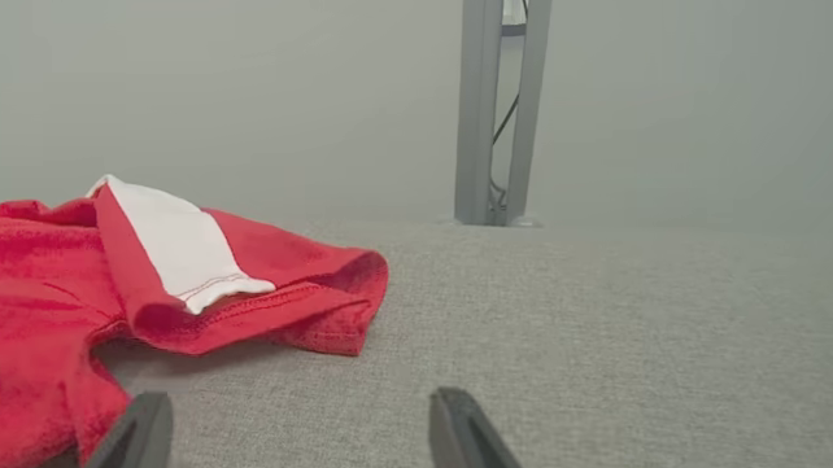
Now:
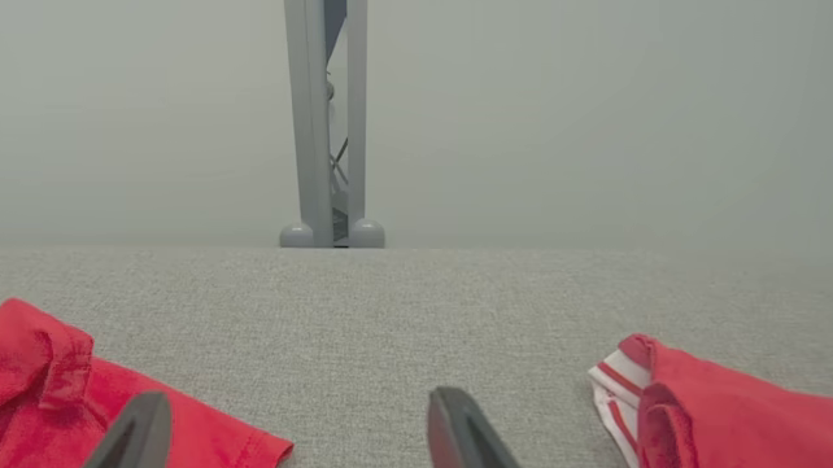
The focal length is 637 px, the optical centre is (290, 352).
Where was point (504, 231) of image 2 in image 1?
[683, 234]
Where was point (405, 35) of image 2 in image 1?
[593, 14]
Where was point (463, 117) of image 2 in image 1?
[650, 105]
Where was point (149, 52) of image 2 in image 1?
[314, 31]
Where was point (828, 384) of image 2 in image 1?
out of view
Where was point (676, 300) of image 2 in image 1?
out of view
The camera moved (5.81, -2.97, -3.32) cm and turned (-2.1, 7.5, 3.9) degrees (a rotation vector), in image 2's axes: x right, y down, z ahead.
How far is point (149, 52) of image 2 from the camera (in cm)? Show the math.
Same point in image 1: (314, 31)
Lens distortion: small
Without the rotation = (314, 31) rotated by (2.1, -7.5, -3.9) degrees = (207, 1)
Parallax in x = 207 - 149 = 58 px
Pixels from centre = 207 - 290 = -83 px
Depth = (focal length * move right - pixels from centre * move ahead) / parallax = (637 * 5.81 - (-83) * (-3.32)) / 58 = (3700.97 - 275.56) / 58 = 3425.41 / 58 = 59.1 cm
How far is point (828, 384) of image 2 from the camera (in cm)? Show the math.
Same point in image 1: out of view, so can't triangulate
Depth by eye ~ 27.6 cm
